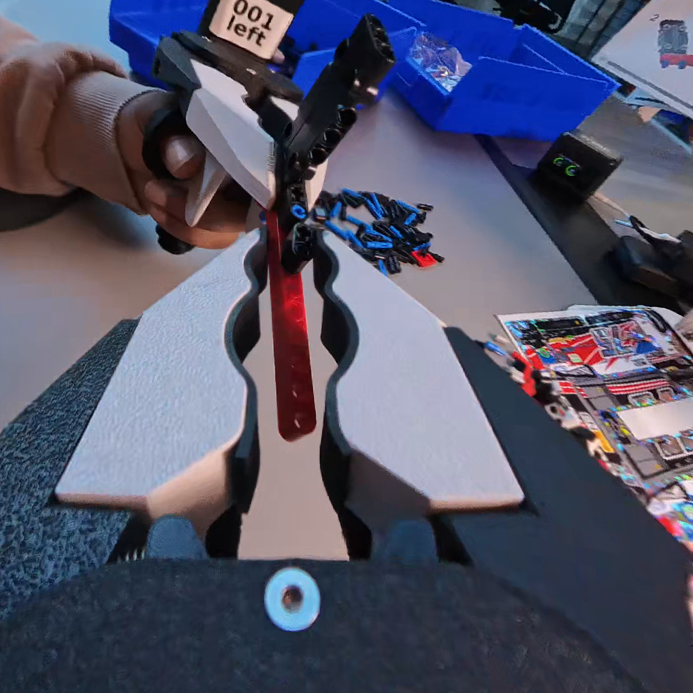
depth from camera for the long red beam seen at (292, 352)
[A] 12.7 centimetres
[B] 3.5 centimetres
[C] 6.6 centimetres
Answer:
[A]
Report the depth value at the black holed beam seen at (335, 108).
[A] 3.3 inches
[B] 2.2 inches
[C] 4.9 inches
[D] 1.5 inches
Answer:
[C]
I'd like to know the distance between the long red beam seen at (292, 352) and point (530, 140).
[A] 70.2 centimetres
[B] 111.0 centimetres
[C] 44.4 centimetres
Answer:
[A]
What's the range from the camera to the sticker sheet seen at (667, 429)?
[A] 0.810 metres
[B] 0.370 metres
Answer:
[B]
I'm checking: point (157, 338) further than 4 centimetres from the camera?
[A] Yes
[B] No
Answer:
[A]
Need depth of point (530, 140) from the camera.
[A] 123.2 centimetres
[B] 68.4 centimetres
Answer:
[B]
